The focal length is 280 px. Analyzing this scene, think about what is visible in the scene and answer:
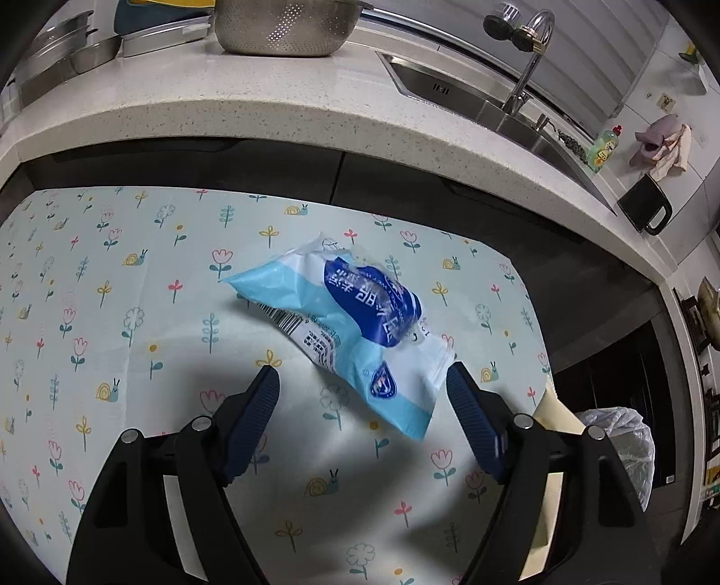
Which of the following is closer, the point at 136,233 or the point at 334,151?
the point at 136,233

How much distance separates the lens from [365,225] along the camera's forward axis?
0.738 feet

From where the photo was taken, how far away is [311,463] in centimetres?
12.3

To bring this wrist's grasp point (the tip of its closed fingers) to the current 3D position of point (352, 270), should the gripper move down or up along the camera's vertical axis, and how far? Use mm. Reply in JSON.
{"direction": "up", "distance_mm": 45}

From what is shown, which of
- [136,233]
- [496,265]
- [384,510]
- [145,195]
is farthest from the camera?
[496,265]

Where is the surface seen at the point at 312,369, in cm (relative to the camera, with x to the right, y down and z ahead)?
(-2.7, 4.4, 15.2)

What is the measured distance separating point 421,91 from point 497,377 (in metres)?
0.700

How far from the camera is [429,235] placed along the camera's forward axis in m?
0.243

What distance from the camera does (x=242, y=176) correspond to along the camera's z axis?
0.809 ft

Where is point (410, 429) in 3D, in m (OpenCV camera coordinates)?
(0.022, 0.061, 0.112)

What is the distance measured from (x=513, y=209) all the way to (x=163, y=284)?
1.209ft

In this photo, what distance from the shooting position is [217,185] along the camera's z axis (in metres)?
0.245

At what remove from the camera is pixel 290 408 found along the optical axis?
0.136 meters

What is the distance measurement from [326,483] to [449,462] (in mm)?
75

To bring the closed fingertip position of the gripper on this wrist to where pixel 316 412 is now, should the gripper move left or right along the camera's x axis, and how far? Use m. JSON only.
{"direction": "left", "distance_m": 0.024}

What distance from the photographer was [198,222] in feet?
0.603

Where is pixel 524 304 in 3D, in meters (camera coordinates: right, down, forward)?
(0.158, 0.012, 0.233)

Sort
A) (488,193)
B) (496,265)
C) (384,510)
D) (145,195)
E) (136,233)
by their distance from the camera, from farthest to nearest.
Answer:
(488,193), (496,265), (145,195), (136,233), (384,510)

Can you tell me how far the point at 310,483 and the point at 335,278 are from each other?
106 millimetres

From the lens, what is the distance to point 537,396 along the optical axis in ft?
0.597

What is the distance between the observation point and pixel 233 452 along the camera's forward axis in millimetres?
60

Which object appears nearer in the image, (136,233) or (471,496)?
(471,496)

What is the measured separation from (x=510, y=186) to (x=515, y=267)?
0.205 metres

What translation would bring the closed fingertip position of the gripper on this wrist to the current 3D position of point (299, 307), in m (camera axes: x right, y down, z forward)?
(-0.029, -0.028, -0.003)

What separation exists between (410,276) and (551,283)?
1.471ft

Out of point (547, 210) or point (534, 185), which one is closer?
point (534, 185)

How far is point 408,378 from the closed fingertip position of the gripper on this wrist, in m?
0.026
